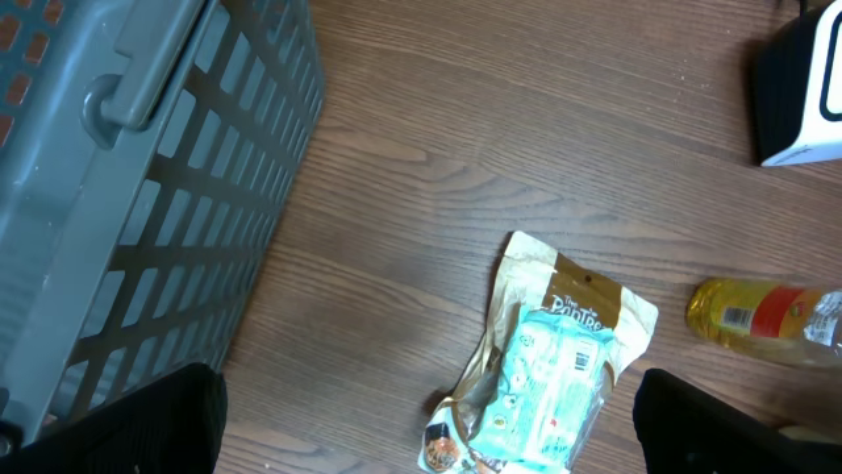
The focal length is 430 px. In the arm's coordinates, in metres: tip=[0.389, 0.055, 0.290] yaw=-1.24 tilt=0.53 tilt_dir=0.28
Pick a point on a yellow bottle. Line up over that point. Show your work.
Yellow bottle: at (770, 320)
Going straight down, the gripper lands at: (411, 299)
Offset right in the image: about 0.263 m
Offset up in the image: about -0.009 m
Image right, in the arm's axes = (cos(yaw), sin(yaw)) = (cos(-1.24), sin(-1.24)) = (0.325, -0.946)
Image up, in the arm's axes = (-sin(yaw), cos(yaw)) = (0.946, 0.325)
Move = offset right * image right + offset up * image up = 0.263 * (0.325, -0.946) + (-0.009) * (0.946, 0.325) = (0.077, -0.252) m
Goal = tip + move = (0.389, 0.055) + (0.077, -0.252) = (0.466, -0.197) m
Length of the move = sqrt(0.077^2 + (-0.252)^2) = 0.264 m
Lined up already (within 0.02 m)? 0.264 >= 0.02, so no
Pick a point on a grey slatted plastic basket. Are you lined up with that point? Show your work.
Grey slatted plastic basket: at (162, 91)
Going straight down, the gripper lands at: (411, 299)
Offset right in the image: about -0.084 m
Offset up in the image: about 0.085 m
Image right, in the arm's axes = (cos(yaw), sin(yaw)) = (cos(-1.24), sin(-1.24)) = (0.325, -0.946)
Image up, in the arm's axes = (-sin(yaw), cos(yaw)) = (0.946, 0.325)
Move = offset right * image right + offset up * image up = -0.084 * (0.325, -0.946) + 0.085 * (0.946, 0.325) = (0.053, 0.107) m
Goal = tip + move = (0.389, 0.055) + (0.053, 0.107) = (0.442, 0.162) m
Length of the move = sqrt(0.053^2 + 0.107^2) = 0.119 m
Lined up (within 0.02 m)? 0.119 >= 0.02, so no
